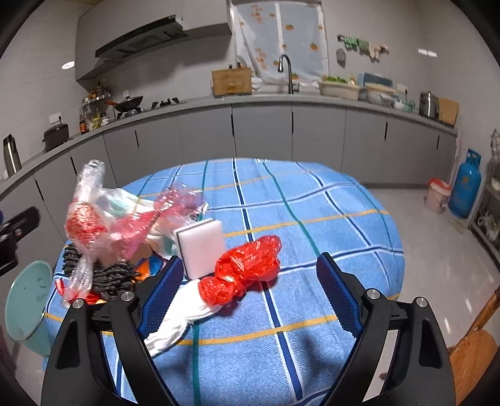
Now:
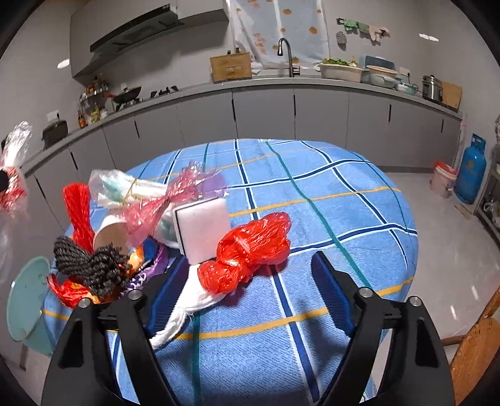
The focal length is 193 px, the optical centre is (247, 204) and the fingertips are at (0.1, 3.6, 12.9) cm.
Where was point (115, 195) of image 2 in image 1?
[119, 213]
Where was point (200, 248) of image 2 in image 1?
[199, 265]
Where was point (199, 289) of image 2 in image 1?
[199, 301]
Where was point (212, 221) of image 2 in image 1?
[210, 241]
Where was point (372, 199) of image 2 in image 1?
[360, 222]
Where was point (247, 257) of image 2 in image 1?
[241, 274]
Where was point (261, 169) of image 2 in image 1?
[257, 190]
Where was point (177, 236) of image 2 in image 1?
[178, 253]
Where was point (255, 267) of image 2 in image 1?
[248, 284]
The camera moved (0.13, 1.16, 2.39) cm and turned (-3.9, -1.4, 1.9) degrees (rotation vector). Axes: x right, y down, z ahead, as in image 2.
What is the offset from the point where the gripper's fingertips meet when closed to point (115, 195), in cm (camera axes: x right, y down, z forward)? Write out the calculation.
Match in image 1: (119, 213)
Lens distortion: too large to triangulate
Estimated depth ≈ 18.2 cm
Right of the camera ≈ -15.0 cm
Down from the camera ≈ -1.1 cm
From the fingertips = (right, down, depth) - fingertips = (-15.0, -1.1, 18.2) - (0.1, 3.6, 12.9) = (-15.1, -4.7, 5.3) cm
Between the fingers? no
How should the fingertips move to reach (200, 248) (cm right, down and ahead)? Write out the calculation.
Match in image 1: (199, 265)
Lens distortion: small
With the camera's turn undone = (199, 265) rotated by (3.9, 1.4, -1.9) degrees = (207, 252)
Parallax in x = 207 - 200 = 7 px, too small to triangulate
Estimated depth ≈ 18.4 cm
Right of the camera ≈ -4.7 cm
Down from the camera ≈ 4.3 cm
From the fingertips = (right, down, depth) - fingertips = (-4.7, 4.3, 18.4) - (0.1, 3.6, 12.9) = (-4.8, 0.7, 5.5) cm
Between the fingers? no
